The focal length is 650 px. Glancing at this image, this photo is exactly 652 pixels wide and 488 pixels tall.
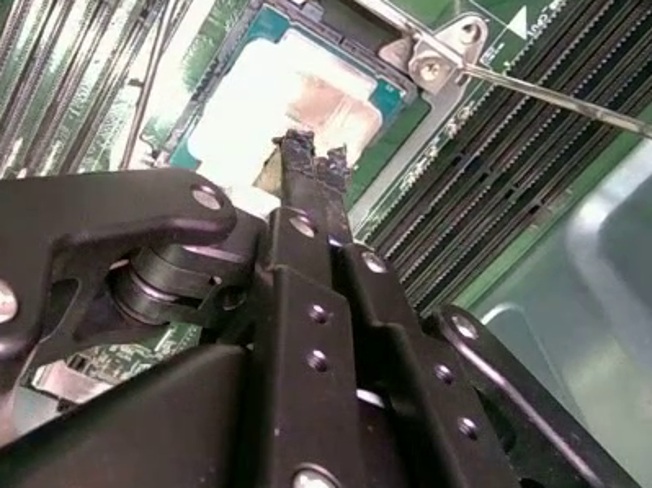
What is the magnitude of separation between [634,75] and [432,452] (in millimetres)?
141

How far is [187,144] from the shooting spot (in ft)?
0.584

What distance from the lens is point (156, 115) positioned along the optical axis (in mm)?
176

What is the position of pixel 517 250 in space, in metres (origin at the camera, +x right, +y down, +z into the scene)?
(0.059, 0.002, 0.213)

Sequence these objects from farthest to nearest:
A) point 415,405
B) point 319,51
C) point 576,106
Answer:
point 319,51 → point 576,106 → point 415,405

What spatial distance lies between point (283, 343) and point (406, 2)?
0.116 m

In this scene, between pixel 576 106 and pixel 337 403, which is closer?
pixel 337 403

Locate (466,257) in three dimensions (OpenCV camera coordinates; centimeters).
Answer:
(4.4, 0.4, 21.2)

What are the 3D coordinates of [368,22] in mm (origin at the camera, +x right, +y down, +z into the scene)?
(11, -57, 169)

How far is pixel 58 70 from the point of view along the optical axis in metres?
0.165

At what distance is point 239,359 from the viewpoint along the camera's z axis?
0.084m

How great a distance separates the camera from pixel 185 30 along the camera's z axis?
16.4 cm

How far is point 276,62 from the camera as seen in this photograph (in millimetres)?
166

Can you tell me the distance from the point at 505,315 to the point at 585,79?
2.97 inches

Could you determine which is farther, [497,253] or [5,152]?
[497,253]

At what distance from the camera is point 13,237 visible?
76 millimetres

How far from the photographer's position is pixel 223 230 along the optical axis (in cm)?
10.9

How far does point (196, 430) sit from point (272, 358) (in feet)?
0.043

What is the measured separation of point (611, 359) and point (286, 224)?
10.3 centimetres

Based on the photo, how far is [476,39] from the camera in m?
0.175

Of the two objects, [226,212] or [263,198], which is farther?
[263,198]

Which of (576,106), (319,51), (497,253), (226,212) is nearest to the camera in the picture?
(226,212)

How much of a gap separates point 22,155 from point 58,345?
102 millimetres
